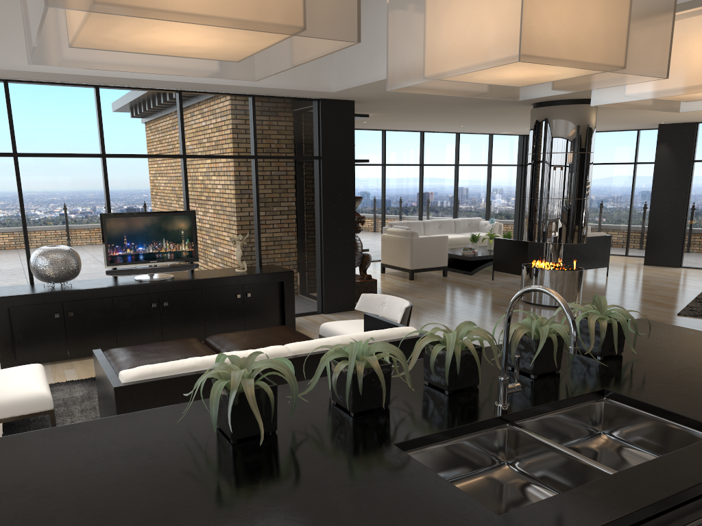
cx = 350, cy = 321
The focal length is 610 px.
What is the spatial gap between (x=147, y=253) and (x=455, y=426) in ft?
17.6

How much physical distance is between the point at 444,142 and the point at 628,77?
12250mm

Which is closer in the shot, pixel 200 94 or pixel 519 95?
pixel 519 95

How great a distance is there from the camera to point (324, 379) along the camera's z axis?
87.8 inches

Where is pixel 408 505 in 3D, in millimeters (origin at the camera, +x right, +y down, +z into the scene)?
(129, 418, 1369)

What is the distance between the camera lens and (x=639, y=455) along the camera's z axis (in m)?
2.00

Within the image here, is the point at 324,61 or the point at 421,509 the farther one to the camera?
the point at 324,61

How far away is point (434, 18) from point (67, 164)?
5.77 meters

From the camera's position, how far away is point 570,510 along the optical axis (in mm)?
1344

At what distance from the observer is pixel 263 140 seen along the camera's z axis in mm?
7314

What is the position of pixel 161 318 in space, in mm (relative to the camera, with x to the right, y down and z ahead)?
(-2014, -23, 6430)

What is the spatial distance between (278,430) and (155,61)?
1036 millimetres

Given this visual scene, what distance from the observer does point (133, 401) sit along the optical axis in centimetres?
317

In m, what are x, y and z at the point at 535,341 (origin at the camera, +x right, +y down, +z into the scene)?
(0.67, 0.07, 2.19)

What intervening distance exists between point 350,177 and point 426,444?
6.53 meters

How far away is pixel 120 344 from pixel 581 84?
548 cm

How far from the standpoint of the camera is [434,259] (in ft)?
35.5

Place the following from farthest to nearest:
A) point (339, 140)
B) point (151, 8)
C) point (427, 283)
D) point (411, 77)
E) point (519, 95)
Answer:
point (427, 283), point (339, 140), point (519, 95), point (411, 77), point (151, 8)

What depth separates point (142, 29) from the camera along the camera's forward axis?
116 centimetres

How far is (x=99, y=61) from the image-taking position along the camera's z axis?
142cm

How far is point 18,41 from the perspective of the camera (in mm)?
5366

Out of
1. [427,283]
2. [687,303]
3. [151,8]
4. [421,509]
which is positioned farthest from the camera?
[427,283]

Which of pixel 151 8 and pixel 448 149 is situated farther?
pixel 448 149
